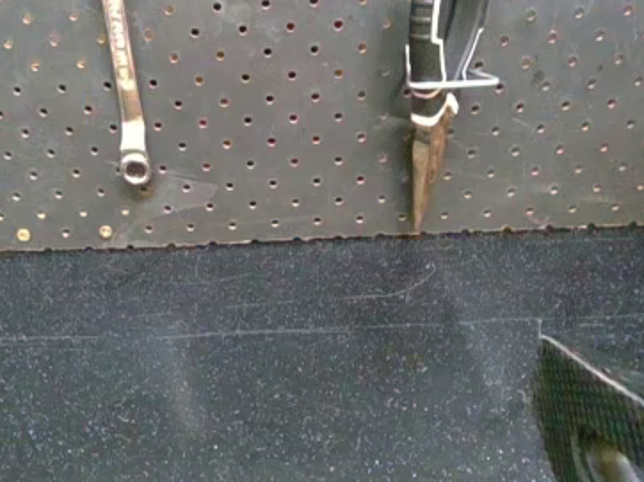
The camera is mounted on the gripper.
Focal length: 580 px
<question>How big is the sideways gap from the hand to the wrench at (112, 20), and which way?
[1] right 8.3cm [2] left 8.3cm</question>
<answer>[2] left 8.3cm</answer>
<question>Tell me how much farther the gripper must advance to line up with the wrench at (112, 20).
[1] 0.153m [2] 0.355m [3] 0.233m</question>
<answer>[3] 0.233m</answer>
